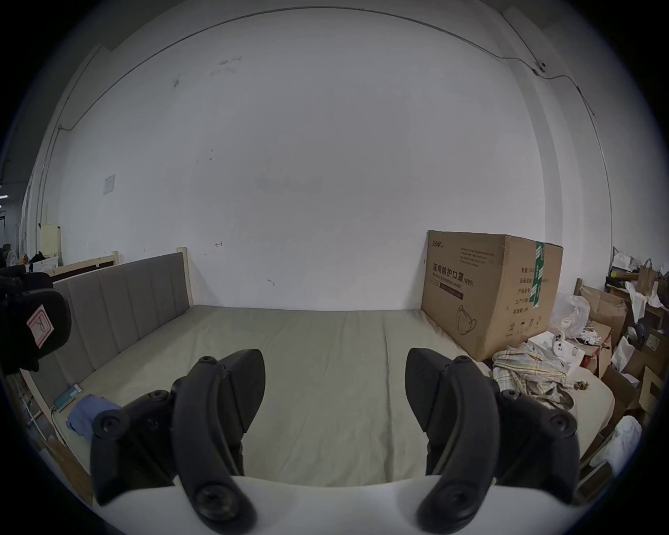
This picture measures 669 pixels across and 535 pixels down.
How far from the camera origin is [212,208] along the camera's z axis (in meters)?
1.01

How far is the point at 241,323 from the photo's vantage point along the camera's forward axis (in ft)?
3.00

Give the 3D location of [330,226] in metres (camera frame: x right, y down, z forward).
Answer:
(-0.019, -0.226, 1.068)

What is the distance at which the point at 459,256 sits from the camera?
79.8cm

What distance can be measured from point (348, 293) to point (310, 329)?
1.097 feet

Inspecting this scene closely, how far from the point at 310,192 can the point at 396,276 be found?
69.2 centimetres

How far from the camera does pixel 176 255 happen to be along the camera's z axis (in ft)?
3.09

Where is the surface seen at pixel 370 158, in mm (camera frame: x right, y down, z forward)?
(207, -621, 1001)

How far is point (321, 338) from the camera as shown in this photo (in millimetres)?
821

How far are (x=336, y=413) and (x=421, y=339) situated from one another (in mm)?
540

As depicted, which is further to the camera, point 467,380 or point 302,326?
point 302,326

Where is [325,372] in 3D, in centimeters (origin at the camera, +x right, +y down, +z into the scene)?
(-3.0, 34.6, 59.6)

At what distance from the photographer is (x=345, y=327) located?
92.7 cm

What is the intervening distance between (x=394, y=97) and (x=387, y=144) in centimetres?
37.9

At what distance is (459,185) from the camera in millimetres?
1012

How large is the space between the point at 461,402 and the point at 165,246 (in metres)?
1.57

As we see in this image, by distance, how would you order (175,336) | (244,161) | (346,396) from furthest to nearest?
(244,161) → (175,336) → (346,396)

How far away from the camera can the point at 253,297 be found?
1120 millimetres

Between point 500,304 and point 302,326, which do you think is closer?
point 500,304

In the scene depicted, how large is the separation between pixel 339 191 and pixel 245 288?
78.2cm

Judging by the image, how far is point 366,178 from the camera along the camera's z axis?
1.02 meters

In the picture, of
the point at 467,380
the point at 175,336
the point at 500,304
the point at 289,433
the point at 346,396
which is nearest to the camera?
the point at 467,380
